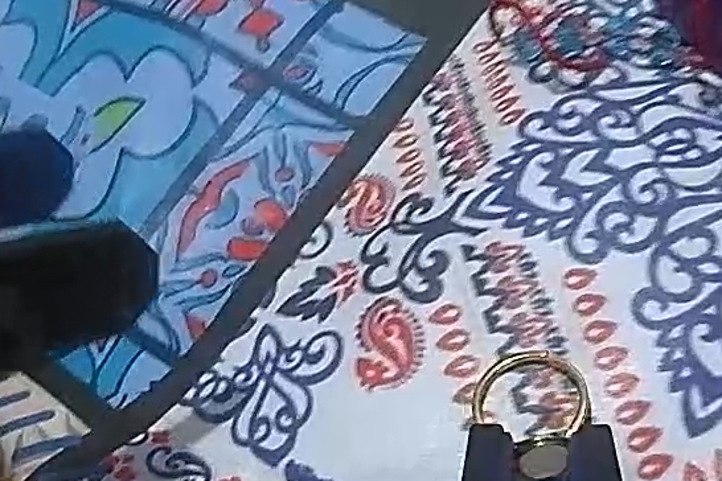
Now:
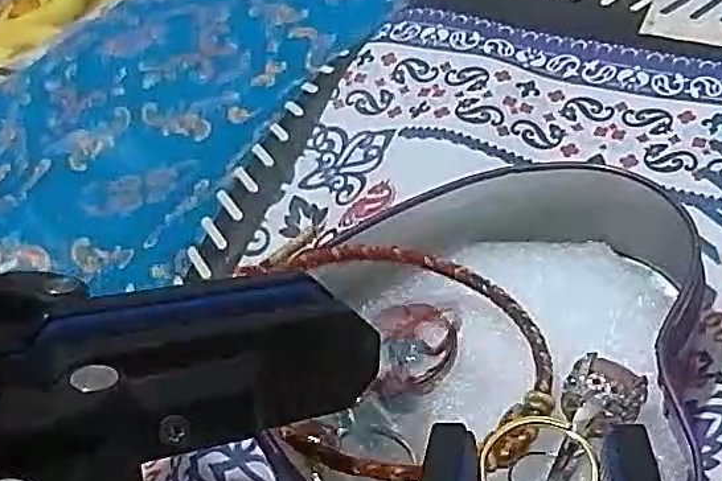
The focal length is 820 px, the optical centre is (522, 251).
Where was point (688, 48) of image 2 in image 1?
out of view
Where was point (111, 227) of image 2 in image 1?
out of view
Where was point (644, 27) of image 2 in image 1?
out of view
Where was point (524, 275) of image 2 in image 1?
out of view
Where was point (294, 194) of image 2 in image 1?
out of view
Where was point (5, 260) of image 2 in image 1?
out of view
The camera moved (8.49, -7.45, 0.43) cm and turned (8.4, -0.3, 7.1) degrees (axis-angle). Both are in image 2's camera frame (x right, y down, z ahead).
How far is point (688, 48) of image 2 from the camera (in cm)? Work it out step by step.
In image 1: out of view, so can't triangulate
Depth ≈ 24.6 cm
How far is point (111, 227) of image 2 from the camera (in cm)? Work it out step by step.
In image 1: out of view, so can't triangulate
Depth ≈ 25.4 cm
